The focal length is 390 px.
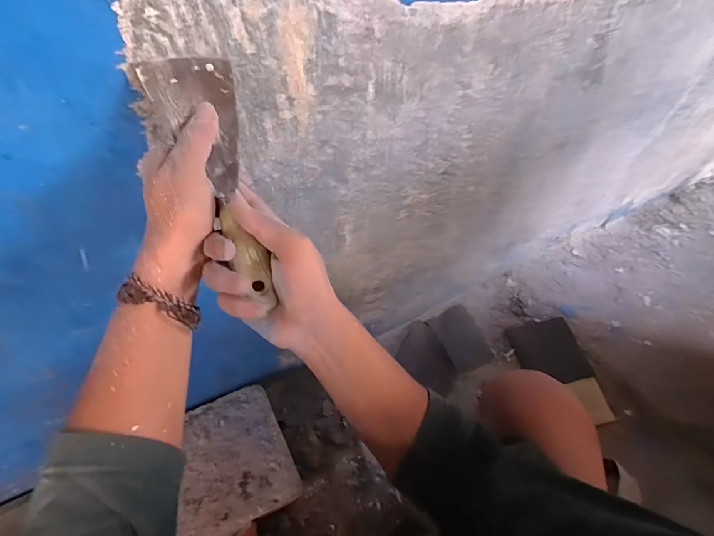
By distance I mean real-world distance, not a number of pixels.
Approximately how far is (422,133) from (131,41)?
324mm

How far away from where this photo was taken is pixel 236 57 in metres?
0.329

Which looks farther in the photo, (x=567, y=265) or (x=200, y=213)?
(x=567, y=265)

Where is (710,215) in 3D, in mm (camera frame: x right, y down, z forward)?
(1057, -156, 1178)

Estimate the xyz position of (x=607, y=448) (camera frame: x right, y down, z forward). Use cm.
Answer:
(49.0, 35.1, 76.9)

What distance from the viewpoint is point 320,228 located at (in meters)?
0.523

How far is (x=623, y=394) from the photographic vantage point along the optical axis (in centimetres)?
80.7

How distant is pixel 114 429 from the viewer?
24.5 centimetres

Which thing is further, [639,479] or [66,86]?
[639,479]

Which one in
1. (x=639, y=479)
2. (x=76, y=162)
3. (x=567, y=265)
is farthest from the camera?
(x=567, y=265)

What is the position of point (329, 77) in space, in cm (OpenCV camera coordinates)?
(-2.7, -18.5, 38.4)

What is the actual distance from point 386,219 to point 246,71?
0.966ft

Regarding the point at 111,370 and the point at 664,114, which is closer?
the point at 111,370

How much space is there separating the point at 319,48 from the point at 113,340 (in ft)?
0.968

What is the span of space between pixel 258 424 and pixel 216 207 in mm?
490

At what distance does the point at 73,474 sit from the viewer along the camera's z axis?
0.759ft

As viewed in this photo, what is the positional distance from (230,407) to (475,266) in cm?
56.8

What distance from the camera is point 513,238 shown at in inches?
33.87

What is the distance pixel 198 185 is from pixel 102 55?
0.119m

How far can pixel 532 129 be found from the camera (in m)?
0.597

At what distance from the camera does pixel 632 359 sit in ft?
2.775

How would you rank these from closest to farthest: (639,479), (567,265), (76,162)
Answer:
(76,162)
(639,479)
(567,265)

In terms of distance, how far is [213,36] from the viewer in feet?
1.017
